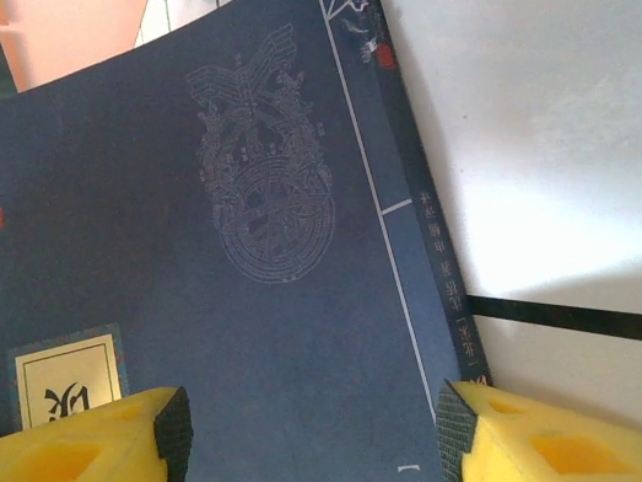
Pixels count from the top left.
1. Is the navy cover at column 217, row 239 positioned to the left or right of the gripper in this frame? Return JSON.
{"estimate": "left"}
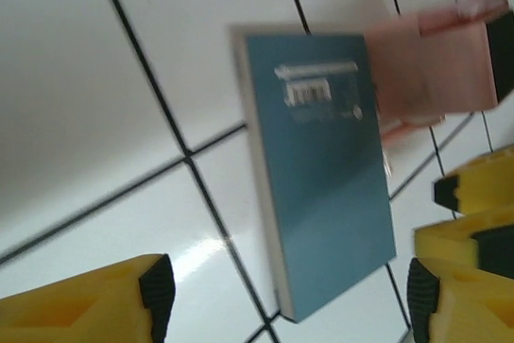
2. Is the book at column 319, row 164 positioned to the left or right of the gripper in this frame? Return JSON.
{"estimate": "right"}
